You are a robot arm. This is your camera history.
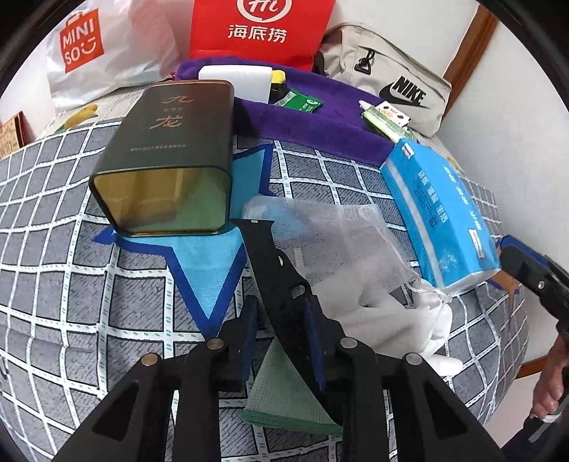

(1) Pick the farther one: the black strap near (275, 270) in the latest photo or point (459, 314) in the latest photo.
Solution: point (459, 314) in the latest photo
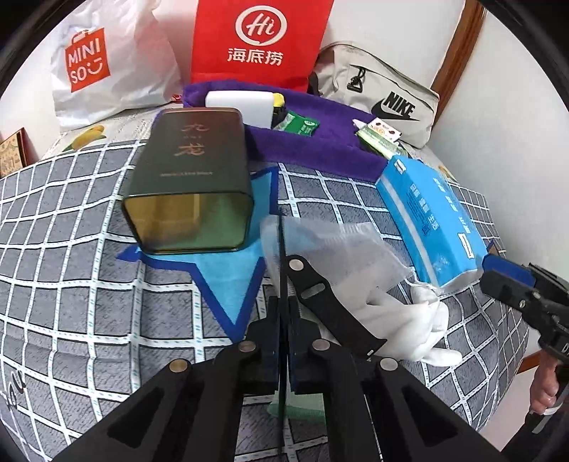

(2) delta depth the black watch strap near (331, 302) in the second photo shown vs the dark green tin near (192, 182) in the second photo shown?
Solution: 3.1 cm
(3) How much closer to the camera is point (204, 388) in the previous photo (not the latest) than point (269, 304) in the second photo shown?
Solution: 5.5 cm
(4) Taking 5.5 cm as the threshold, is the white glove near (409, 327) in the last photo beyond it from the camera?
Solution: yes
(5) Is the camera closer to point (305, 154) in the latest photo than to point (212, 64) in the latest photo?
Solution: yes
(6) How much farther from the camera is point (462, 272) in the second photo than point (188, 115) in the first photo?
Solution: 3.0 cm
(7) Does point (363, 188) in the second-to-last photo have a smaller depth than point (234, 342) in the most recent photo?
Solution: no
